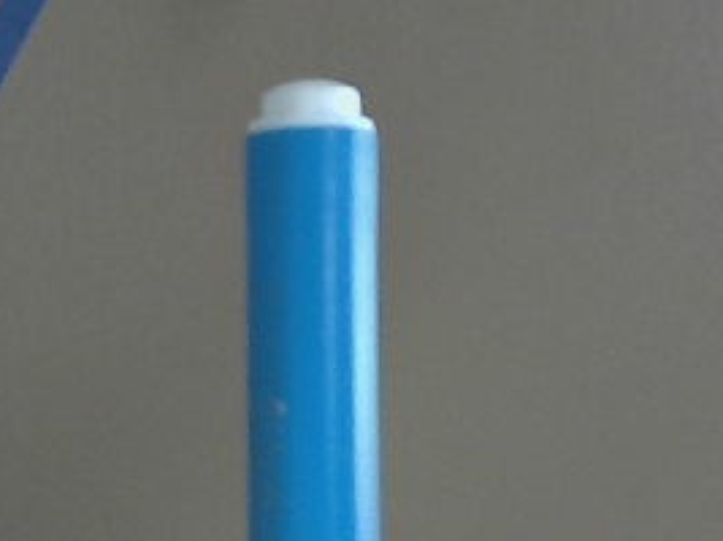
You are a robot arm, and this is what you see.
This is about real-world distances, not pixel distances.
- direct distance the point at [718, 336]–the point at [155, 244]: 19.6 centimeters.
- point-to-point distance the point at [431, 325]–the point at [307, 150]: 24.8 centimeters.
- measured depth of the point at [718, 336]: 41.9 centimeters.
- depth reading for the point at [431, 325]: 37.0 centimeters.
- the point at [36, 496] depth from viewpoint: 34.7 centimeters.
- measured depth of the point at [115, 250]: 31.6 centimeters.
